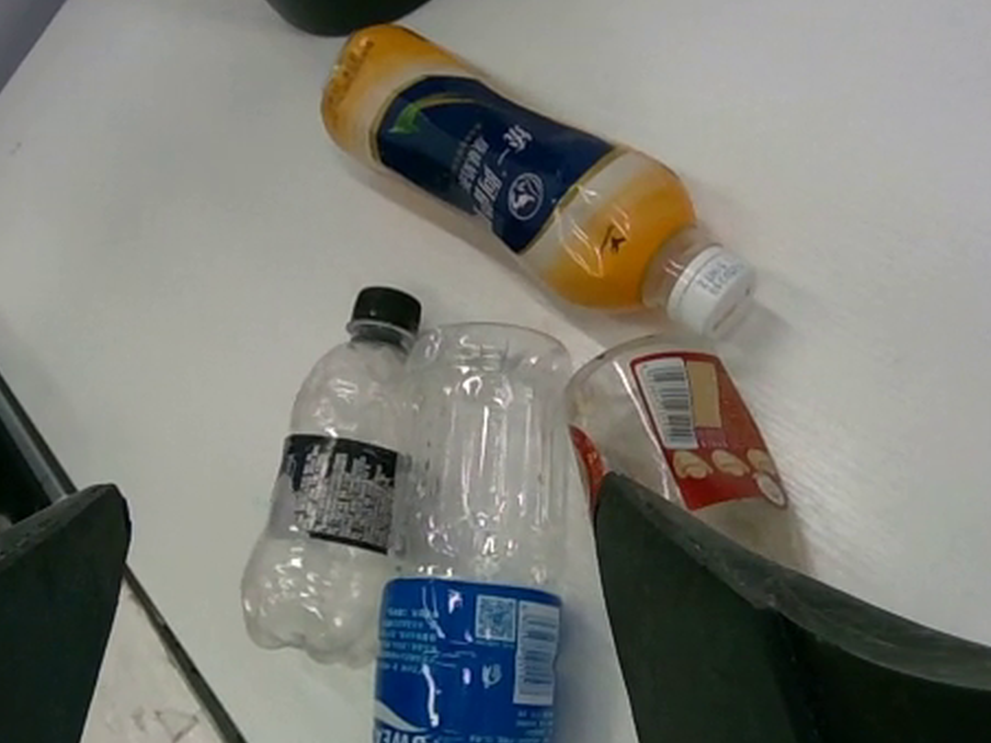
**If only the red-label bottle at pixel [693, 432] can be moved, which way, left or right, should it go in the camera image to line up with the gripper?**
left

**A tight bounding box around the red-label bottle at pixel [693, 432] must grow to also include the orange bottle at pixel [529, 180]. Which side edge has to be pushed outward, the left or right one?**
left

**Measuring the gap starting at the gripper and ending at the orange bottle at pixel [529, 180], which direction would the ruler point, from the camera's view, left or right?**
right

